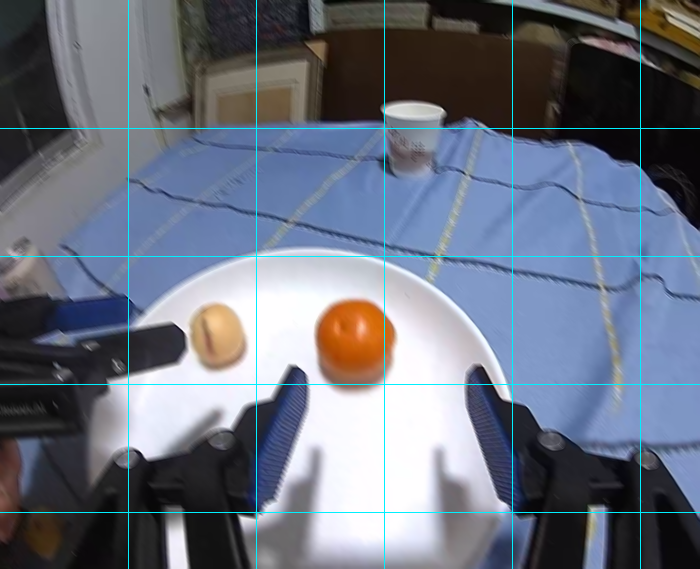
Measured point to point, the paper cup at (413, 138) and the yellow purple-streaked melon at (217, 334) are 30 cm apart.
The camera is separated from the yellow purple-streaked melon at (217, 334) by 21 cm.
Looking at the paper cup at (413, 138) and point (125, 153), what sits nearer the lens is the paper cup at (413, 138).
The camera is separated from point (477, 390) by 10 cm.
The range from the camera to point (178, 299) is 24 cm.
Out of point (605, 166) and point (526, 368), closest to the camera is point (526, 368).
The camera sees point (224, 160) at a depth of 50 cm.
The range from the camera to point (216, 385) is 21 cm.
